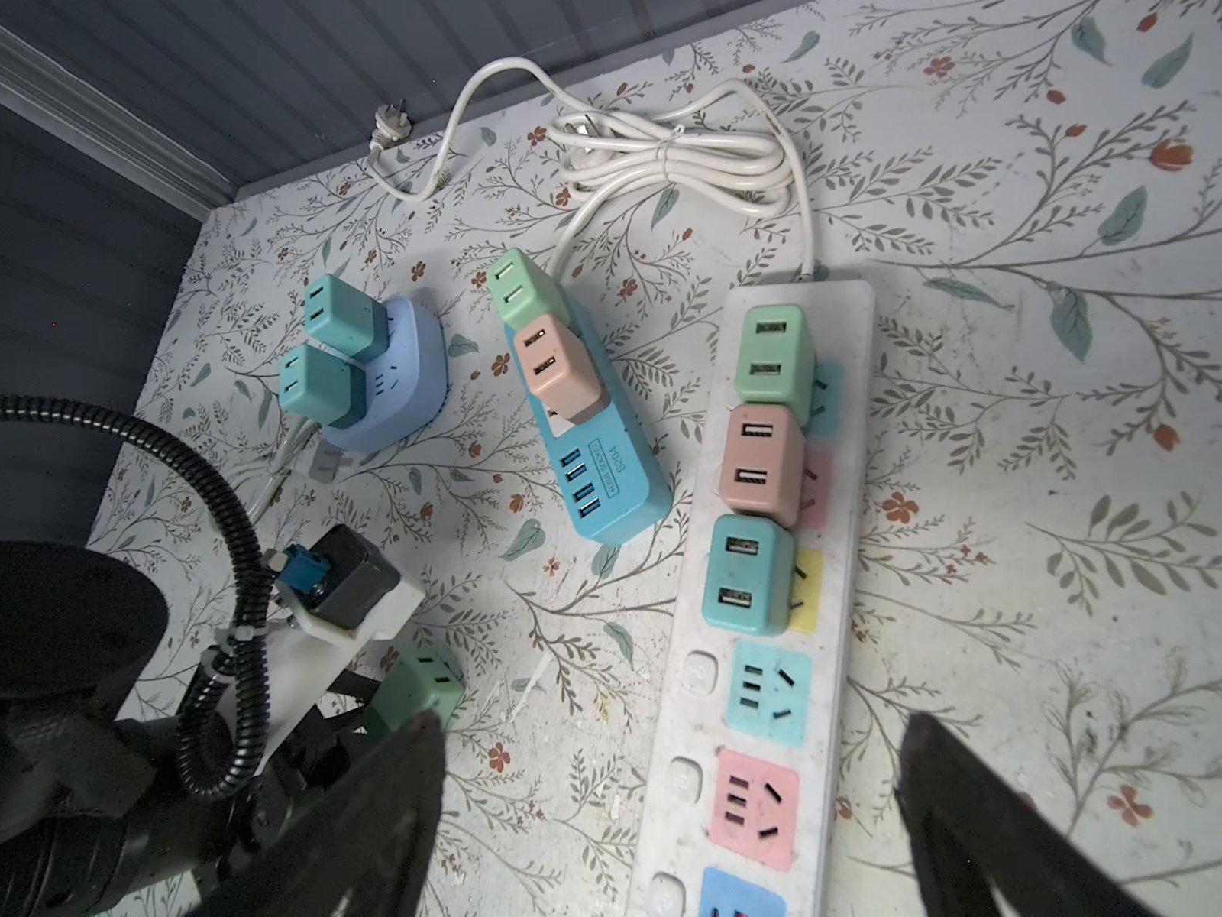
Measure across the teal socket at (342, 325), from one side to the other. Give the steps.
Physical span ≈ 4.5 cm
Opposite edges: (331, 347), (361, 291)
Span in the image = sqrt((361 - 331)^2 + (347 - 291)^2) = 64 px
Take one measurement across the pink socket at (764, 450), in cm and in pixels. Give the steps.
Physical span ≈ 4.1 cm
Opposite edges: (756, 514), (771, 404)
Span in the image = sqrt((771 - 756)^2 + (514 - 404)^2) = 111 px
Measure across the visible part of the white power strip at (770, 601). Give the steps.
Physical span ≈ 7.8 cm
Opposite edges: (678, 590), (850, 611)
Span in the image = sqrt((850 - 678)^2 + (611 - 590)^2) = 173 px
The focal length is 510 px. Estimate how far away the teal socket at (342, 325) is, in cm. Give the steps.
Distance = focal length * physical span / span in the image = 510 * 4.5 / 64 = 35.9 cm
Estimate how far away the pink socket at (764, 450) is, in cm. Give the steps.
Distance = focal length * physical span / span in the image = 510 * 4.1 / 111 = 18.8 cm
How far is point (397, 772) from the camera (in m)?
0.075
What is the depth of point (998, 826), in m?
0.071
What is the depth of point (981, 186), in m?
0.275
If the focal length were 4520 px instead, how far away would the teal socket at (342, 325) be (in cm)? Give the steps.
Distance = focal length * physical span / span in the image = 4520 * 4.5 / 64 = 317.8 cm
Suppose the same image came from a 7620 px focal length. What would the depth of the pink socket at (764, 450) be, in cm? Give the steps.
Distance = focal length * physical span / span in the image = 7620 * 4.1 / 111 = 281.5 cm
